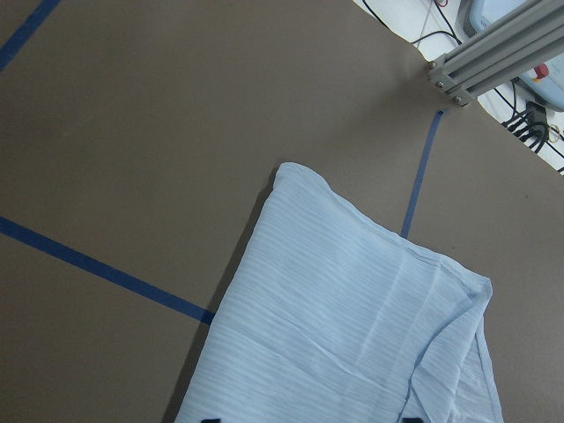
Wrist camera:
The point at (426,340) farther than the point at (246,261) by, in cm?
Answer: 7.5
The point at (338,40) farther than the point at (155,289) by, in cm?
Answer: 14.6
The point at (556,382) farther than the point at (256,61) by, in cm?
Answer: 11.2
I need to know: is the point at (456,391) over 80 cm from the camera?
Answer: No.
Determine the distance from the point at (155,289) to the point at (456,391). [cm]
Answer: 33.5
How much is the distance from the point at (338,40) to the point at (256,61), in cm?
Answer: 11.6
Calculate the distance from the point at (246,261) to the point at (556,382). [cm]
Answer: 45.2
